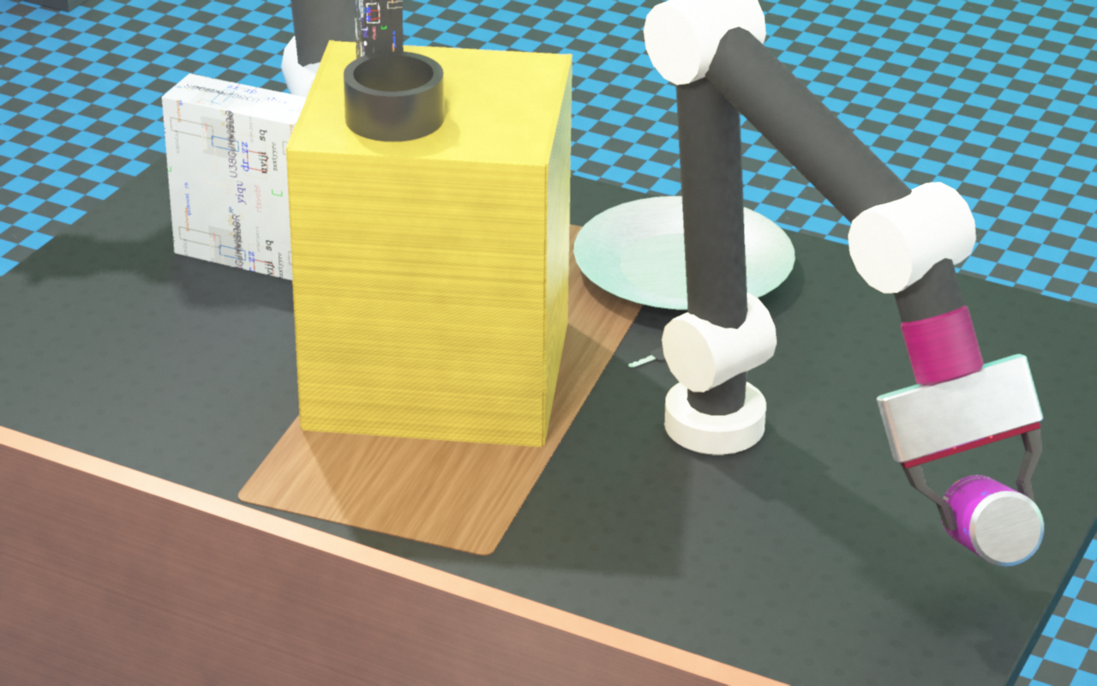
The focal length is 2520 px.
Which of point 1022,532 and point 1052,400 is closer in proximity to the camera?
point 1022,532

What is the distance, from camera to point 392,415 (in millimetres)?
2502

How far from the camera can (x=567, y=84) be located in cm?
249.5

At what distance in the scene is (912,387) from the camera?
7.384ft

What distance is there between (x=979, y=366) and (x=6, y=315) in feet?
3.522

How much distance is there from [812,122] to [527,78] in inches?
13.66

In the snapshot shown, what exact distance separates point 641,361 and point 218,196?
504 mm

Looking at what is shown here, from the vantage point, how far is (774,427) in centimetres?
253.9

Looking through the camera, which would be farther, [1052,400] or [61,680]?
[1052,400]

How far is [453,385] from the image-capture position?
2475 millimetres

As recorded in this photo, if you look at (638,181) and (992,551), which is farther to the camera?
(638,181)

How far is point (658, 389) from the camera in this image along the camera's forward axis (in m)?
2.594

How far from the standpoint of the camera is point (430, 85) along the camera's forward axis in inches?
92.93

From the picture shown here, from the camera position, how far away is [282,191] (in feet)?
8.887

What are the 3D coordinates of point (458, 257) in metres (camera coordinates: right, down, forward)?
(-0.086, -0.081, 2.395)

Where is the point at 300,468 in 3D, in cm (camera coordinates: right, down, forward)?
(-24.3, 12.3, 246.8)

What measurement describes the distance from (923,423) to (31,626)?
2.620 feet
